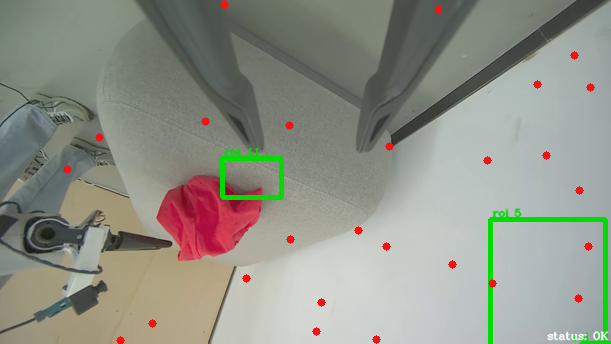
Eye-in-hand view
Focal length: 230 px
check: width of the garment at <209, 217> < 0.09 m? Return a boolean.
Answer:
false
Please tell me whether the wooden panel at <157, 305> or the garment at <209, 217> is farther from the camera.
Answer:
Of the wooden panel at <157, 305> and the garment at <209, 217>, the more distant from the viewpoint is the wooden panel.
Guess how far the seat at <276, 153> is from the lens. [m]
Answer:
In camera coordinates, the seat at <276, 153> has a depth of 0.383 m.
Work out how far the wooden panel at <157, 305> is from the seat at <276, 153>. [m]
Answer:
The actual distance between the wooden panel at <157, 305> and the seat at <276, 153> is close to 1.847 m.
